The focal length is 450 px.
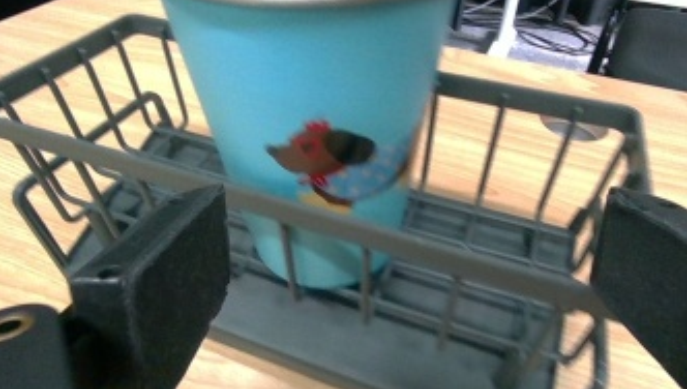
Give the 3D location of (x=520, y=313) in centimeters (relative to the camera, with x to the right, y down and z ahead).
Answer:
(7.3, 4.9, 18.1)

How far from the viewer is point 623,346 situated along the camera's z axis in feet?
0.65

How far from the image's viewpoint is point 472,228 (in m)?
0.20

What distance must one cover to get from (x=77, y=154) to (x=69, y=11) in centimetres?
43.8

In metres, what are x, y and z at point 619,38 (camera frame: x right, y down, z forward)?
(0.532, -0.302, 0.833)

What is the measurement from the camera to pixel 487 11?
6.592 feet

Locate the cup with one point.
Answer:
(315, 108)

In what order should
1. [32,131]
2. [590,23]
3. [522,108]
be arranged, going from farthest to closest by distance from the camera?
1. [590,23]
2. [522,108]
3. [32,131]

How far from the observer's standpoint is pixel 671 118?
0.33 m

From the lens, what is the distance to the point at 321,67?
101 millimetres

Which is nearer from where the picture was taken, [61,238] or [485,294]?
[485,294]

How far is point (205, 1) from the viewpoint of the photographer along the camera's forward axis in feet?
0.30

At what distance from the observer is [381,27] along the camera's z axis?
0.10 meters

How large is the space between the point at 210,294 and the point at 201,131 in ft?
0.85

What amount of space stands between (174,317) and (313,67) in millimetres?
59

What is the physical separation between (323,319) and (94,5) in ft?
1.60

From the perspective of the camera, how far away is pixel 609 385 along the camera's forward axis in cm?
18.7

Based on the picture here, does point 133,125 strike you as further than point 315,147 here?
Yes

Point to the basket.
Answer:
(83, 139)
